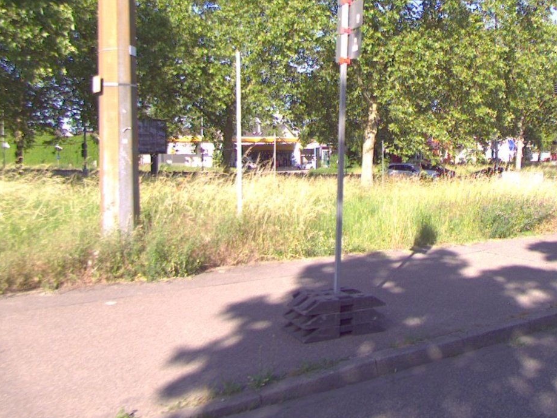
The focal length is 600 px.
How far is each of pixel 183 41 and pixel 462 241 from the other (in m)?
24.0

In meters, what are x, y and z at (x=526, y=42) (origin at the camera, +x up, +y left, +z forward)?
(7.47, -11.64, 26.96)

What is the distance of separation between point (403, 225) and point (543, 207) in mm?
3773

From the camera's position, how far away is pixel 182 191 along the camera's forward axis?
9518 millimetres

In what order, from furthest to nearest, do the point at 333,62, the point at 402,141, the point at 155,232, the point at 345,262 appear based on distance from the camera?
the point at 333,62 → the point at 402,141 → the point at 345,262 → the point at 155,232

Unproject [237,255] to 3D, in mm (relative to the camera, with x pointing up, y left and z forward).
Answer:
(-600, 530, 8211)

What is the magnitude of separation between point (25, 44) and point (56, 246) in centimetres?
1217

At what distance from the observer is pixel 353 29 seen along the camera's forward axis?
5.14 m

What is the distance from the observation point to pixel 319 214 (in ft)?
34.4

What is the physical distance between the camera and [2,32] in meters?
18.8

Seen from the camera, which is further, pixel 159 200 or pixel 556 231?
pixel 556 231

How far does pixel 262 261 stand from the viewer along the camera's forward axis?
8214mm

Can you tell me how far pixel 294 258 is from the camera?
8554 mm

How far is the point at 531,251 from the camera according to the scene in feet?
30.5

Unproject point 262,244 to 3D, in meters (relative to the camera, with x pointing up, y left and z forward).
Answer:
(-0.48, 0.21, 8.60)

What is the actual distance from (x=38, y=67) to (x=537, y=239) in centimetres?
1392

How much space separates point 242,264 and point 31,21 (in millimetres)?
12018

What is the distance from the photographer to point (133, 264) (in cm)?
739

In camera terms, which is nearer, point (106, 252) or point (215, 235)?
point (106, 252)

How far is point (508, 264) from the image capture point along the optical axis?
8262 millimetres

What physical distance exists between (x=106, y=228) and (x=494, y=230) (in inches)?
279

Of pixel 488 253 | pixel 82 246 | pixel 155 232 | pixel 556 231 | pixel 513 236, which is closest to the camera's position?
pixel 82 246

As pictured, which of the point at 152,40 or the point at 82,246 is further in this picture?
the point at 152,40
